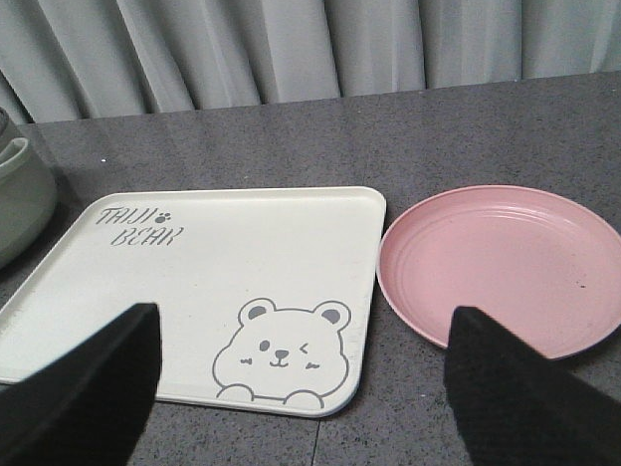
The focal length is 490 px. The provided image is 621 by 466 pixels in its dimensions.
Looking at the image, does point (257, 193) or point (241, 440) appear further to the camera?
point (257, 193)

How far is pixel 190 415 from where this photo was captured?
393mm

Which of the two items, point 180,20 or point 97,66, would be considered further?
point 97,66

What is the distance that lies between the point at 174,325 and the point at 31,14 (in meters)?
0.629

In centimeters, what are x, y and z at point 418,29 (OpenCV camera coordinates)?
(14.7, -27.8, 66.9)

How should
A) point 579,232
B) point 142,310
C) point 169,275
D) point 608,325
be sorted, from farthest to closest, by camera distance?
point 169,275 > point 579,232 > point 608,325 > point 142,310

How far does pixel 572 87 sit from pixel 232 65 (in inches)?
18.90

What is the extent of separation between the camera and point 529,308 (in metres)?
0.400

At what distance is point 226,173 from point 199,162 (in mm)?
58

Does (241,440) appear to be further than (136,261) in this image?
No

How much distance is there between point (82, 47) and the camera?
30.72 inches

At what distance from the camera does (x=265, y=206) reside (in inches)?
22.48

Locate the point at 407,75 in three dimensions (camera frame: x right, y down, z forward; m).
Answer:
(0.142, -0.231, 0.717)

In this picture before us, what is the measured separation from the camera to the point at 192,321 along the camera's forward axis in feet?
1.513

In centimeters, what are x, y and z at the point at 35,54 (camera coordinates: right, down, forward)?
(-45.7, -29.8, 81.4)

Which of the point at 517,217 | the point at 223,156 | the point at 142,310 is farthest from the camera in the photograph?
the point at 223,156

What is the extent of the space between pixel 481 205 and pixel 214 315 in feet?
0.910

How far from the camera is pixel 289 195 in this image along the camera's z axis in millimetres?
575

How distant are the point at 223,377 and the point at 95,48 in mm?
621

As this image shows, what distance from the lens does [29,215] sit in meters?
0.576

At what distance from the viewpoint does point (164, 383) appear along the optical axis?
1.365 feet

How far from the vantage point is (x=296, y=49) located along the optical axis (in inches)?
28.16

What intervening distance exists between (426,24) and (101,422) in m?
0.699
